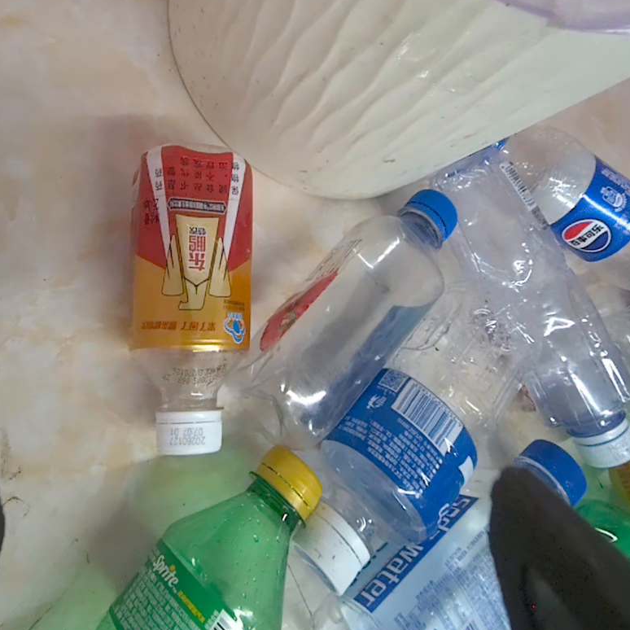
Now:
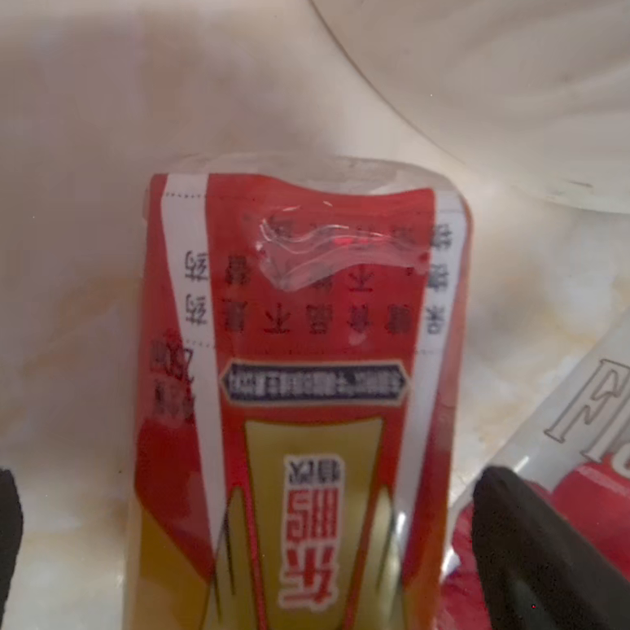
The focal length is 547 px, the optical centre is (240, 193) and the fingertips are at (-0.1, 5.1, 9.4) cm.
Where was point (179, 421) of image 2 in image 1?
[152, 222]
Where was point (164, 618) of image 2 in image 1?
[149, 288]
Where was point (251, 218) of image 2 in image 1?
[175, 158]
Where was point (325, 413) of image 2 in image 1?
[201, 214]
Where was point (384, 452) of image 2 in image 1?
[220, 227]
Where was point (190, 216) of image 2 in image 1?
[156, 159]
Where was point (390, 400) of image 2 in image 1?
[221, 212]
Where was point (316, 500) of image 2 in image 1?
[198, 239]
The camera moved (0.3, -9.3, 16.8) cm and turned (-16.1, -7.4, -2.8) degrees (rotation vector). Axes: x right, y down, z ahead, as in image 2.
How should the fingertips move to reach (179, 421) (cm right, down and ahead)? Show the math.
In image 1: (152, 222)
Lens distortion: small
With the camera's turn undone = (152, 222) rotated by (16.1, 7.4, 2.8) degrees = (225, 64)
Shift in y = 64 - 421 = -357 px
Pixels from centre = 64 - 193 = -129 px
Depth = (focal length * move down - pixels from centre * move ahead) / shift = (547 * (-9.3) - (-129) * 16.8) / (-357) = (-5087.1 - (-2167.2)) / (-357) = -2919.9 / (-357) = 8.2 cm
Right of the camera ≈ -0.9 cm
Down from the camera ≈ 3.2 cm
From the fingertips = (right, down, depth) - fingertips = (-0.9, 3.2, 8.2) - (-0.1, 5.1, 9.4) = (-0.8, -1.9, -1.2) cm
Would the fingertips close on that exact spot? no
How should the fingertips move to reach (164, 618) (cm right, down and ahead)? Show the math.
In image 1: (149, 288)
Lens distortion: small
With the camera's turn undone = (149, 288) rotated by (16.1, 7.4, 2.8) degrees = (221, 130)
Shift in y = 130 - 618 = -488 px
Pixels from centre = 130 - 193 = -63 px
Depth = (focal length * move down - pixels from centre * move ahead) / shift = (547 * (-9.3) - (-63) * 16.8) / (-488) = (-5087.1 - (-1058.4)) / (-488) = -4028.7 / (-488) = 8.3 cm
Right of the camera ≈ -1.2 cm
Down from the camera ≈ 6.0 cm
From the fingertips = (right, down, depth) - fingertips = (-1.2, 6.0, 8.3) - (-0.1, 5.1, 9.4) = (-1.1, 0.9, -1.1) cm
Would the fingertips close on that exact spot? yes
